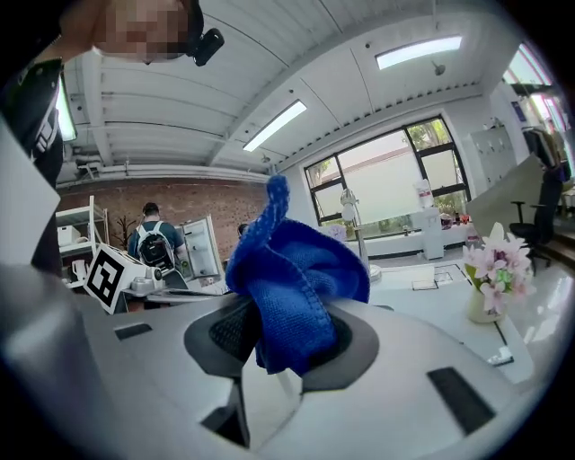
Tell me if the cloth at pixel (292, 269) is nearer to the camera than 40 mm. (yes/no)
no

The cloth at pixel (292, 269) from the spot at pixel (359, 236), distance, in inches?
24.5 in

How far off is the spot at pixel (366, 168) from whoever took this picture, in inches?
About 100.6 in.

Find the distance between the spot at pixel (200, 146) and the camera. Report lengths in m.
I'd estimate 2.022 m.

